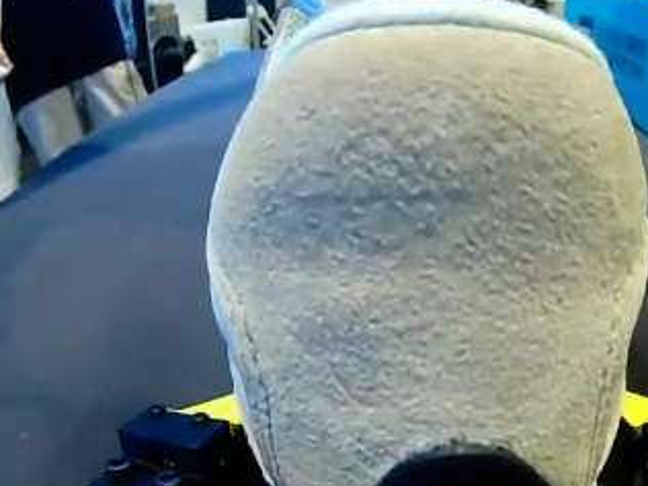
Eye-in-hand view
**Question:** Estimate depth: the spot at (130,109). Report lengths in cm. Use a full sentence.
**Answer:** The photo places the spot at (130,109) at a depth of 56.2 centimeters.

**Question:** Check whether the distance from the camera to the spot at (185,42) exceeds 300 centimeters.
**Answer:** Yep.

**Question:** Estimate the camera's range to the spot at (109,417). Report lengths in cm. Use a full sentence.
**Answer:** The spot at (109,417) sits 14.7 centimeters from the camera.

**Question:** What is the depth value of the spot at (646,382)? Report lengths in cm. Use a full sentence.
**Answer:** The spot at (646,382) is at a depth of 12.2 centimeters.

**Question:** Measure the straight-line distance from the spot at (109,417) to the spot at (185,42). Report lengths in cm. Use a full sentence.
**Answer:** The 3D distance between the spot at (109,417) and the spot at (185,42) comes to 419.1 centimeters.

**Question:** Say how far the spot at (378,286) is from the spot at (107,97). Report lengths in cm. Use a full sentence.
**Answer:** From the spot at (378,286) to the spot at (107,97) it is 114.1 centimeters.

